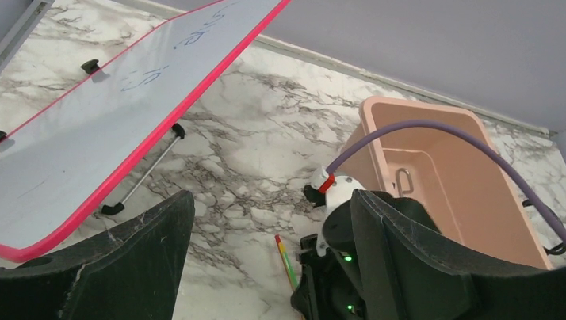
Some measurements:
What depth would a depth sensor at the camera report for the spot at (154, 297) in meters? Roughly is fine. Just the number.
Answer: 0.10
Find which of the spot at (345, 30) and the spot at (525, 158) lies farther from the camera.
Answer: spot at (525, 158)
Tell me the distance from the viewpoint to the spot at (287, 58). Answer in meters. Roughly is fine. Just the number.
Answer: 0.66
